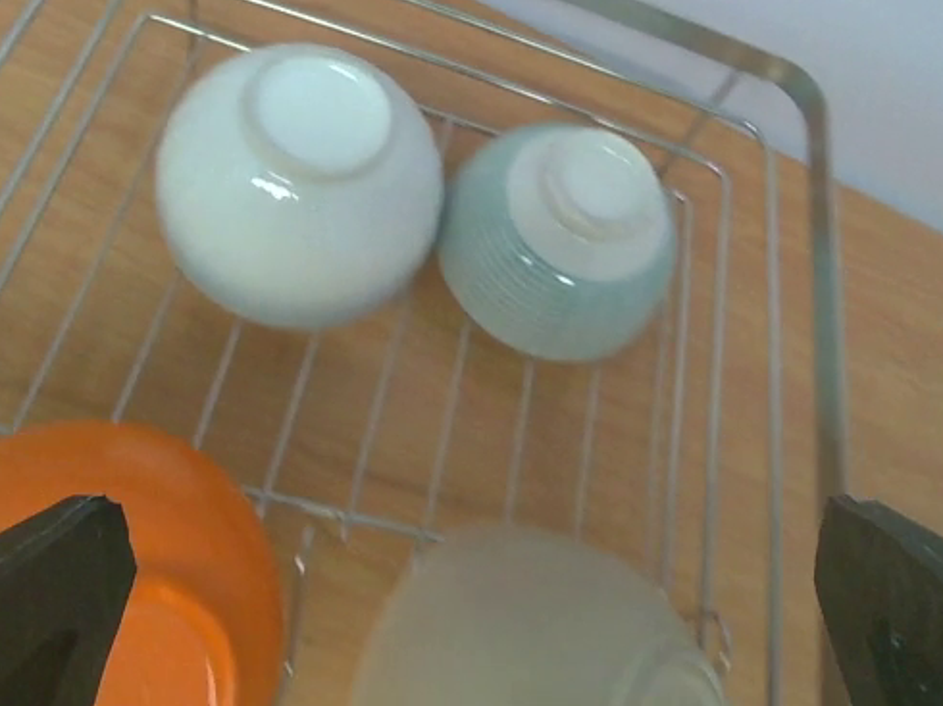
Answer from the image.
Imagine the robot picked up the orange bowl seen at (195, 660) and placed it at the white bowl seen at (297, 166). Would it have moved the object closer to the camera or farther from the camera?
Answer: farther
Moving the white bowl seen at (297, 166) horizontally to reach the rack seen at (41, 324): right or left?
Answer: left
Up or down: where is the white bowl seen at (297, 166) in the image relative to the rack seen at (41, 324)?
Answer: up
